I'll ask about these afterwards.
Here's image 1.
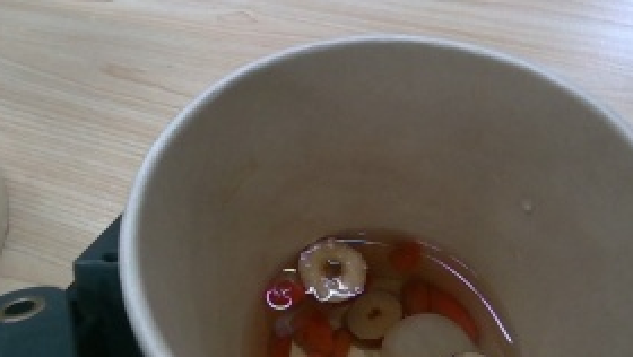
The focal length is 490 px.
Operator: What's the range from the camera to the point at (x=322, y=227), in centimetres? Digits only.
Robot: 13.0
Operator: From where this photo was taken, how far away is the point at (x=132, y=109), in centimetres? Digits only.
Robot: 20.5
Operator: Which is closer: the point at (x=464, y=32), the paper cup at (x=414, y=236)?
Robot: paper cup at (x=414, y=236)
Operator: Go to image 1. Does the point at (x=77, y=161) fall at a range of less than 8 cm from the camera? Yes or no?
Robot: no
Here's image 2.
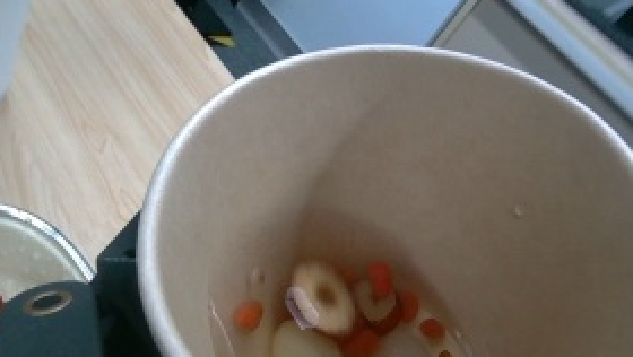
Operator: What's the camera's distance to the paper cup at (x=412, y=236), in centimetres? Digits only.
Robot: 13.2
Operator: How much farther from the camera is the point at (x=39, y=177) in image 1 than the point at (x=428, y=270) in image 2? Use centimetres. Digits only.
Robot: 4.6
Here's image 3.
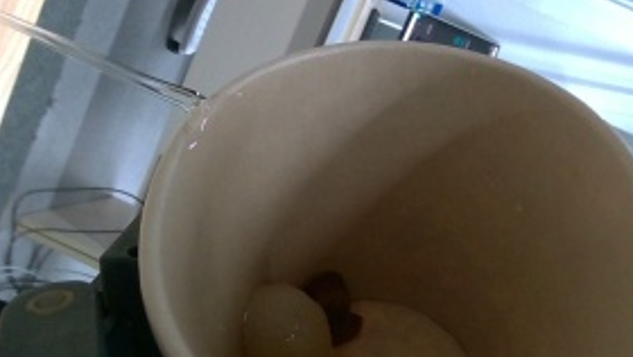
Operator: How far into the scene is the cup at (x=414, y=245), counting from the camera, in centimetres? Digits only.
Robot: 15.6
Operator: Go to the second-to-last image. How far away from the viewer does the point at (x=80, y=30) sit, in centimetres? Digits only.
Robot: 47.9
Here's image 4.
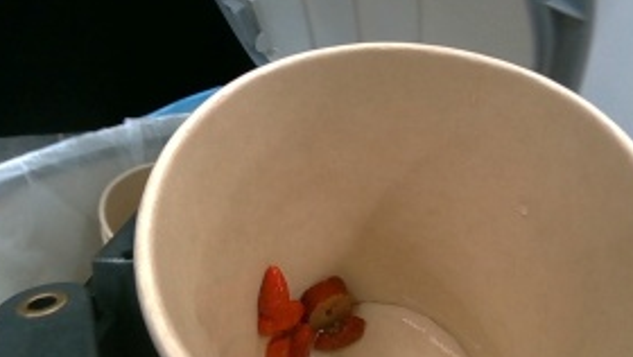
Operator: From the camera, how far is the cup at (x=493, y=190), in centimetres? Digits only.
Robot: 11.1
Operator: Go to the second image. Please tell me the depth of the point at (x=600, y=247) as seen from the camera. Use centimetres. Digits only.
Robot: 8.0
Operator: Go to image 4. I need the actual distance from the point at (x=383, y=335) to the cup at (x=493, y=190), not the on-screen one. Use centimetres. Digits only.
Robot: 7.2
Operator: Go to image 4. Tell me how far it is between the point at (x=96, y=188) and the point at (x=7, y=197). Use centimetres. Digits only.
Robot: 4.4
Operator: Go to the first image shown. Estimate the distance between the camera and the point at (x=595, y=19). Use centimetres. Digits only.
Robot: 24.2
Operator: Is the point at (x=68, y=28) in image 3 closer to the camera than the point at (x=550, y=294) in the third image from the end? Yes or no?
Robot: no
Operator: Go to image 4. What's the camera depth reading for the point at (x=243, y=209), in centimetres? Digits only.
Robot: 10.2
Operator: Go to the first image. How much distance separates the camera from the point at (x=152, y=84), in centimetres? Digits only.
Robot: 21.5
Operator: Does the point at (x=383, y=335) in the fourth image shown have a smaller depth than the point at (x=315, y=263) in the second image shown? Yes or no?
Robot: no
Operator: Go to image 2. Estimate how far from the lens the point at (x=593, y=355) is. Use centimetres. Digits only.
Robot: 7.5
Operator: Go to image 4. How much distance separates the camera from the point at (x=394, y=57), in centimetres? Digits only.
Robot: 9.8
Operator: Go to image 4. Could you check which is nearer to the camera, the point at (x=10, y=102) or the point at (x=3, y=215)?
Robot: point at (x=3, y=215)
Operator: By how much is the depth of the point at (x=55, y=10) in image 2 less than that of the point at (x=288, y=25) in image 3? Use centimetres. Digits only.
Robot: 96.3
